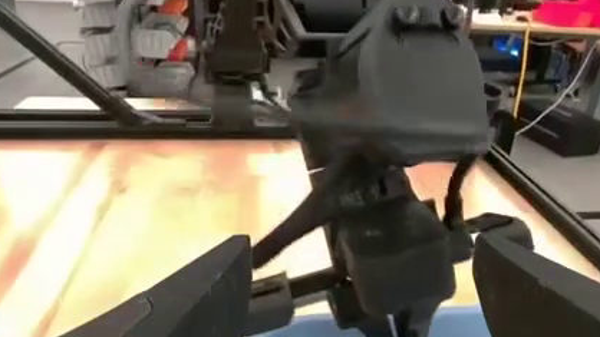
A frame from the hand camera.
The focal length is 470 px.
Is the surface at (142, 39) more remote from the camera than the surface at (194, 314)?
Yes.

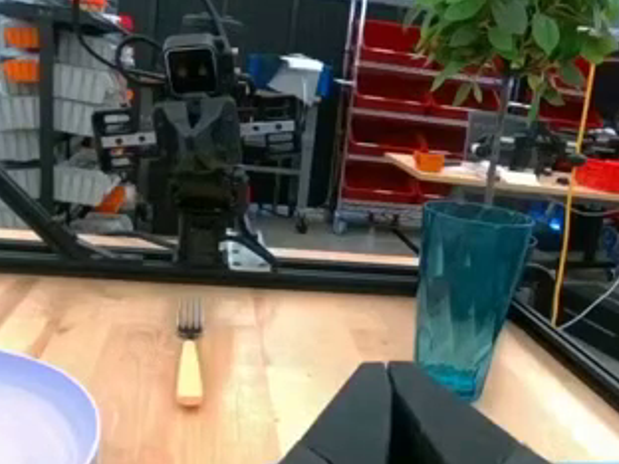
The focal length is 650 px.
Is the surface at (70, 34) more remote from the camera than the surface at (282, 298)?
Yes.

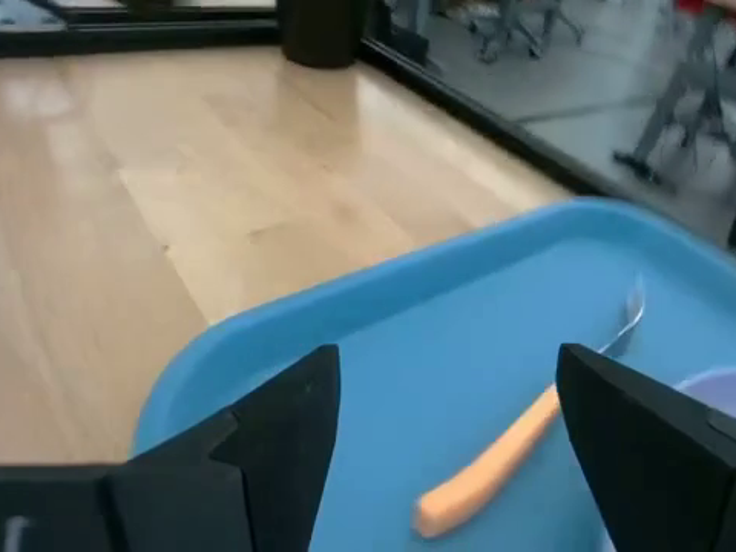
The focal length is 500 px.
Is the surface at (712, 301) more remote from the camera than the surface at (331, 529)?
Yes.

